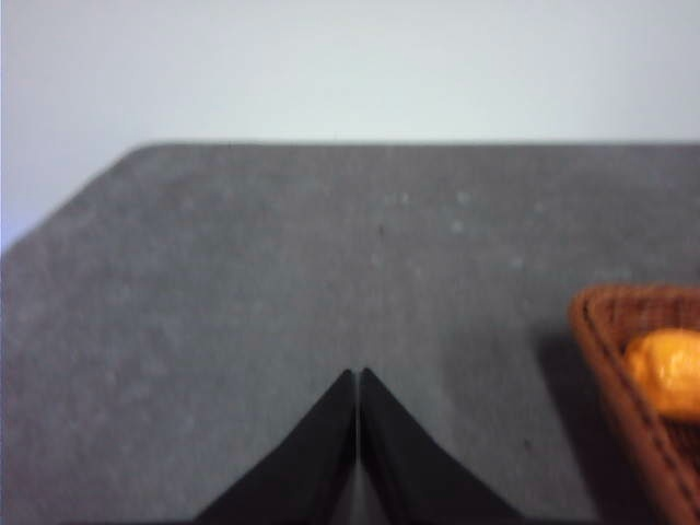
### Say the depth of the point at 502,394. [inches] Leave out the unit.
12.3

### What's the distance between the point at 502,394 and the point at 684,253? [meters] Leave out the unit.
0.272

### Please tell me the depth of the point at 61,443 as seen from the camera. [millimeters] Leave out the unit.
278

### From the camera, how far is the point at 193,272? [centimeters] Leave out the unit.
42.9

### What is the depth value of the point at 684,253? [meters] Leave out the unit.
0.461

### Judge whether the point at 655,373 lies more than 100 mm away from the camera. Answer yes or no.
yes

